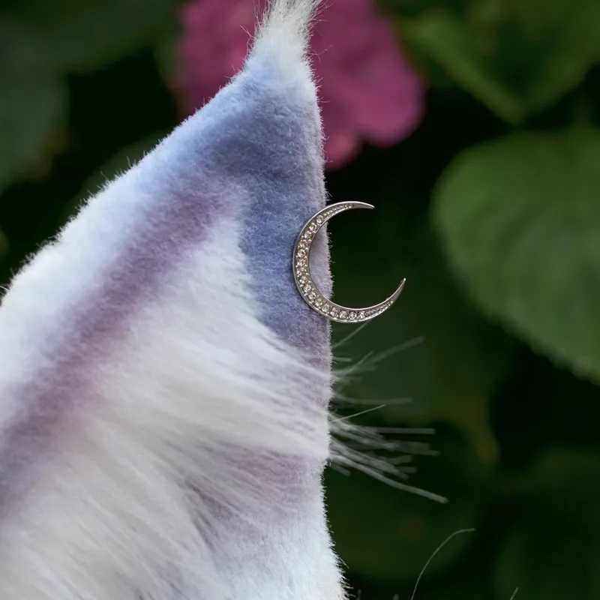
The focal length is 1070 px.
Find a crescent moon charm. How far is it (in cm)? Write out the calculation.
Location: (311, 286)
Endpoints: (311, 217), (350, 322)
Apparent span = √((350 - 311)² + (322 - 217)²) = 112 px
Actual span ≈ 1.8 cm
Distance from the camera = focal length · actual span / apparent span = 1070 · 1.8 / 112 = 17.2 cm
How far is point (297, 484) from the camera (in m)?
0.176
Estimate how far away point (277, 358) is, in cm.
17.0
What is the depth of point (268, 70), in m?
0.167
